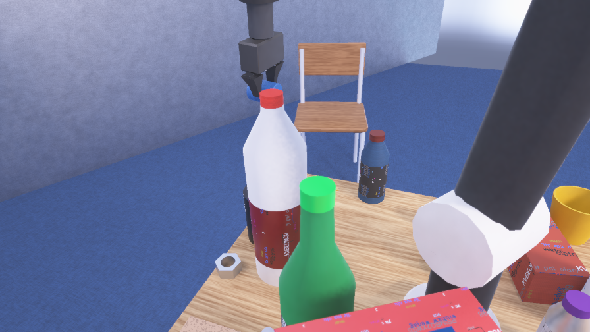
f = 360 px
(1) Estimate the camera's range to the surface at (x=373, y=200).
1) 59.7 inches
2) 29.8 inches
3) 14.9 inches
Solution: 2
(2) which of the bottle at (x=274, y=185) and the nut at (x=228, y=270) does the camera see from farther away
1) the nut
2) the bottle
Solution: 1
(3) Seen from the camera, which is farther off, the cup at (x=569, y=217) or the surface at (x=292, y=297)?
1) the surface at (x=292, y=297)
2) the cup at (x=569, y=217)
Solution: 2
(4) Depth ordering question: the surface at (x=339, y=65) in front of the surface at (x=564, y=252) relative to the camera?
1) Yes
2) No
Solution: 2
(5) I'd like to know the distance between the cup at (x=569, y=217) and the bottle at (x=274, y=185).
1) 20.5 inches
2) 9.5 inches
3) 6.4 inches
4) 13.9 inches
Solution: 1
(6) Give me the range from the camera to the surface at (x=305, y=53).
1) 32.2 inches
2) 151.1 inches
3) 54.0 inches
4) 90.3 inches
Solution: 4
